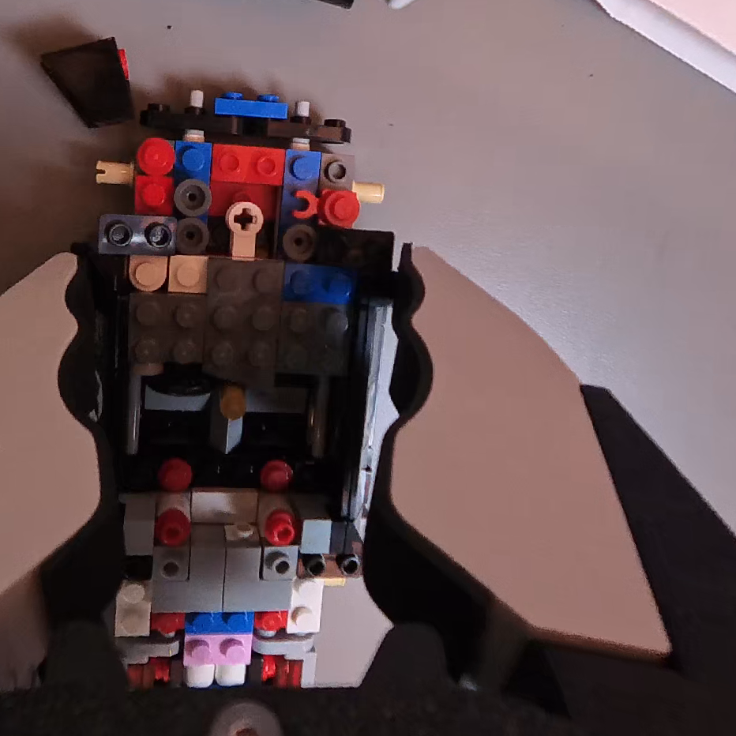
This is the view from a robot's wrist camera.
In this image, the depth of the spot at (710, 46) is roughly 16.9 cm.
Seen from the camera, the spot at (240, 264) lies at a depth of 12.9 cm.
The depth of the spot at (704, 153) is 18.3 cm.
